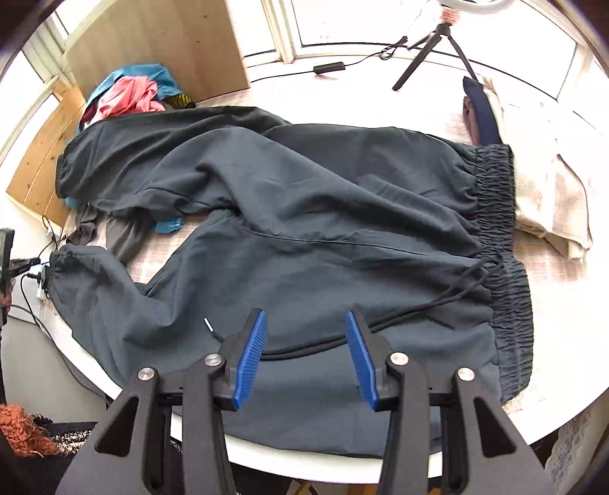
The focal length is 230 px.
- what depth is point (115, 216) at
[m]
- 0.295m
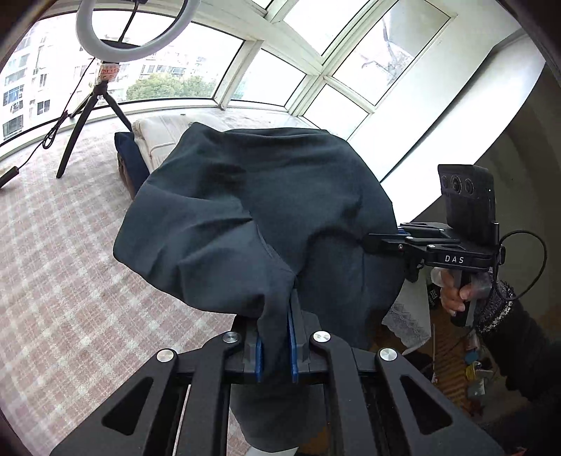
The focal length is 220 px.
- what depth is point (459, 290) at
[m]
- 0.148m
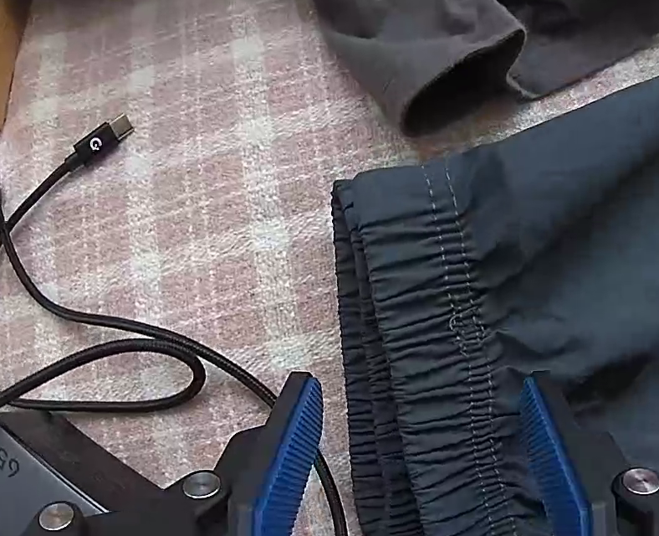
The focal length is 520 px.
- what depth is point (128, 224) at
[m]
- 0.169m
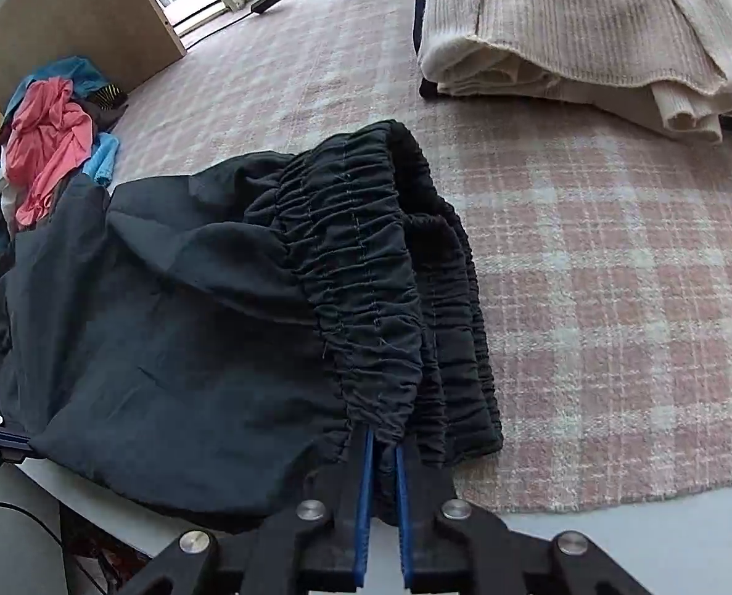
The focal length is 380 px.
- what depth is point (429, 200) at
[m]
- 0.152m
